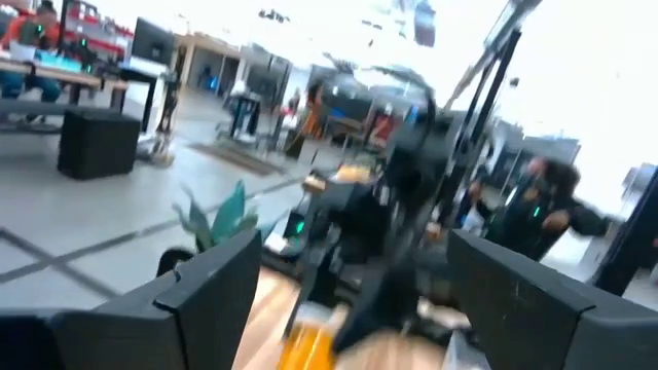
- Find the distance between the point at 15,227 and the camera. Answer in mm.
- 2038 millimetres
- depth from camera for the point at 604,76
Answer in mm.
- 4040 millimetres
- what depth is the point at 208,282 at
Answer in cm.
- 6.9 centimetres
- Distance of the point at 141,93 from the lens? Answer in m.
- 4.184 metres
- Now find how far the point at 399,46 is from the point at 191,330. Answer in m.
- 5.109 metres
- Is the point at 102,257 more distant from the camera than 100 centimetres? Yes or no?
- yes
